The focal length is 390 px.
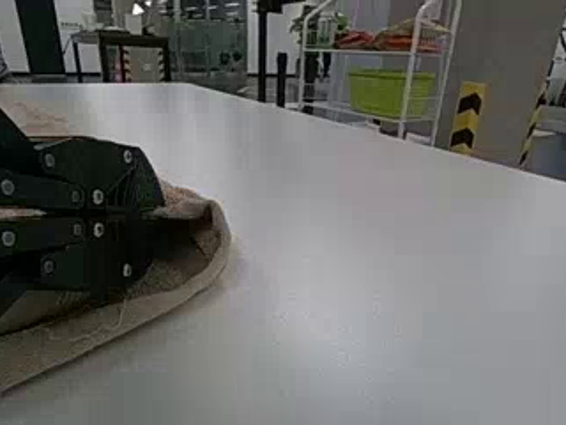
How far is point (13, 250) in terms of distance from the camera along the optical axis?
118mm

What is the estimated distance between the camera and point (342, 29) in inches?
78.74

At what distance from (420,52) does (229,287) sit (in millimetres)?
1625

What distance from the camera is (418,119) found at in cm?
169.6

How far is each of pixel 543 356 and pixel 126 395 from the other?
0.156 m

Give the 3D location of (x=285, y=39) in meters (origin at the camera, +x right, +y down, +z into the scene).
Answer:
(0.055, -3.282, 7.267)

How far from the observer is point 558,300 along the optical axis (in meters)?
0.184

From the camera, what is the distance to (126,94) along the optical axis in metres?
0.842

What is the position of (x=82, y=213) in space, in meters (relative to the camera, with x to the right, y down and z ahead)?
(-0.079, 0.000, 0.154)

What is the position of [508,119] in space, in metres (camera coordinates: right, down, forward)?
(1.397, -0.576, 2.320)

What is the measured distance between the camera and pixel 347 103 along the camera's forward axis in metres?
2.175

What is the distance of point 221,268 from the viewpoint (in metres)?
0.190

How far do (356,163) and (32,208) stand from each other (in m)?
0.314

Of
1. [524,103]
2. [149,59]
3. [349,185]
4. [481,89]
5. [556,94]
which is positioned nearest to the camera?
[349,185]

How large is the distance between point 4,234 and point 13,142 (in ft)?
0.108

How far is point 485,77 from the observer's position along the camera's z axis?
207.0cm

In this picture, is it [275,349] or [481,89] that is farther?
[481,89]

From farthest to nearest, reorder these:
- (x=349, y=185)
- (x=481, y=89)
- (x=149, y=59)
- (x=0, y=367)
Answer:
(x=149, y=59), (x=481, y=89), (x=349, y=185), (x=0, y=367)

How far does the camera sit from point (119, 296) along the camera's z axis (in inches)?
6.43

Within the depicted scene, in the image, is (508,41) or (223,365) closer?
(223,365)

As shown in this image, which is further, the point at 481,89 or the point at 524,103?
the point at 524,103

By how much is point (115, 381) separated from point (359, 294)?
0.355ft

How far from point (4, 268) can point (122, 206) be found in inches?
2.11
